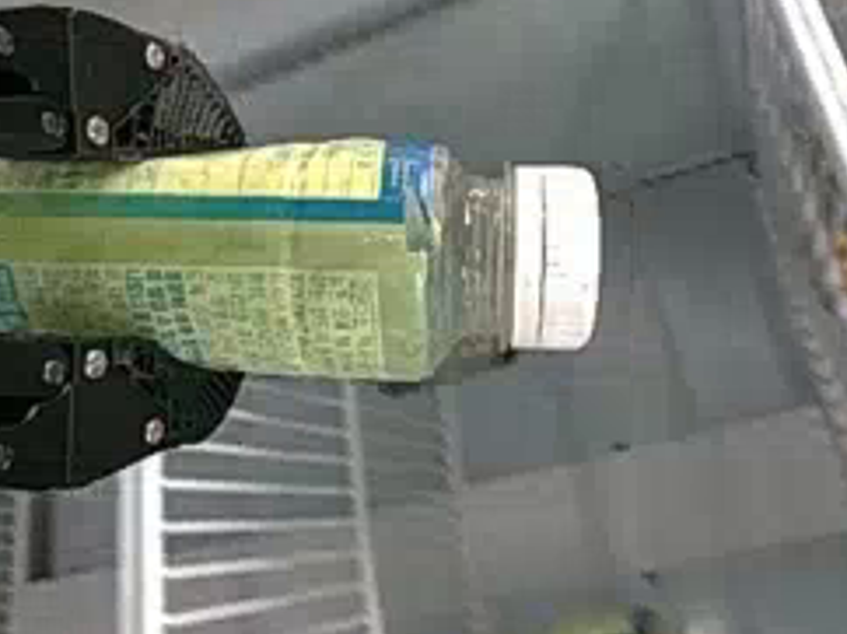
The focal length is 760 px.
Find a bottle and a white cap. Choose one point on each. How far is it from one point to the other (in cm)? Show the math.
Bottle: at (337, 257), depth ≈ 14.6 cm
White cap: at (554, 194), depth ≈ 16.1 cm
Offset across the image ≈ 4.5 cm
Depth offset = 16.1 - 14.6 = 1.5 cm
Straight-line distance = √(offset across the image² + depth offset²) = √(4.5² + 1.5²) = 4.7 cm
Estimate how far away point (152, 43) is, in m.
0.15
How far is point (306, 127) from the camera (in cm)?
44.1
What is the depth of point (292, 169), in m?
0.15
